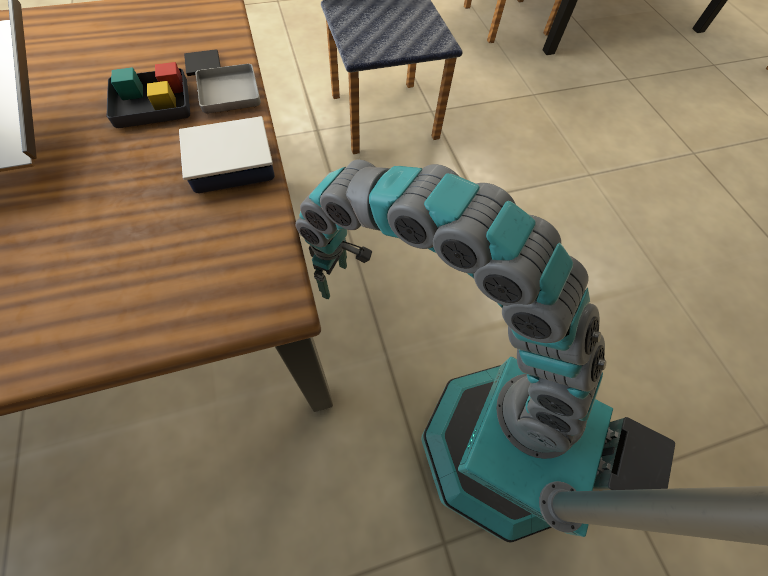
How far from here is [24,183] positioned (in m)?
0.771

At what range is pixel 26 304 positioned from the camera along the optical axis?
0.654 metres

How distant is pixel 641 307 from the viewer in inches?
61.74

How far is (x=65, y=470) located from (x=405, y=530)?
1056 mm

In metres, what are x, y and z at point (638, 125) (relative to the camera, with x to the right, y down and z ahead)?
(1.339, -0.855, 2.078)

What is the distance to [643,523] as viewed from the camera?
53.3 cm

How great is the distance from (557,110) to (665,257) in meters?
0.959

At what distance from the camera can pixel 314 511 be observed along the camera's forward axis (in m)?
1.191

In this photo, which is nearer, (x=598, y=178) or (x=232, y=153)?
(x=232, y=153)

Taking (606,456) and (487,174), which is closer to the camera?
(606,456)

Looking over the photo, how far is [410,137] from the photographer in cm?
196.2

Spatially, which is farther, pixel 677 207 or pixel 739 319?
pixel 677 207

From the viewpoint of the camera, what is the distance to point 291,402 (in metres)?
1.338

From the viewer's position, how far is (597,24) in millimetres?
2516

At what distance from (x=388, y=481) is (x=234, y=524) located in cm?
47.0

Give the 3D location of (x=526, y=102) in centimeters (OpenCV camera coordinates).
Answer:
(76.7, -99.8, 212.6)

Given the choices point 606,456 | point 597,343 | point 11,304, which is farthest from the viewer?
point 606,456

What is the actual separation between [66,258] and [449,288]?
1.200 metres

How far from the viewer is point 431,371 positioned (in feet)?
4.623

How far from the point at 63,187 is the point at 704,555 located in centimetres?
191.6

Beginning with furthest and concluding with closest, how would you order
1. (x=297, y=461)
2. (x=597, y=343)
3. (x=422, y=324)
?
(x=422, y=324), (x=297, y=461), (x=597, y=343)

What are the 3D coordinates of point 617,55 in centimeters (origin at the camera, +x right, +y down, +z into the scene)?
(139.9, -139.3, 236.7)

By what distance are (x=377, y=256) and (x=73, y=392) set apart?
1150mm
